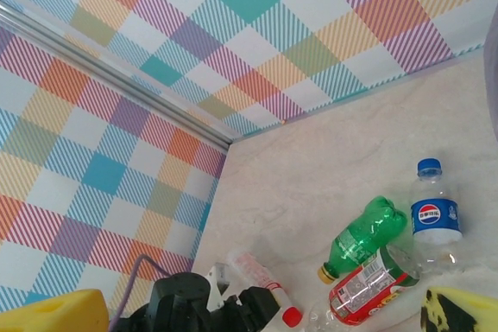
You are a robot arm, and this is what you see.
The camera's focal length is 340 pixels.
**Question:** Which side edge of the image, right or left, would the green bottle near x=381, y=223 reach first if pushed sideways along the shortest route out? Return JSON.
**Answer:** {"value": "right"}

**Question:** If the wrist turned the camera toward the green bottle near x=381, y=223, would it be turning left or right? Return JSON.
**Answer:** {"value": "right"}

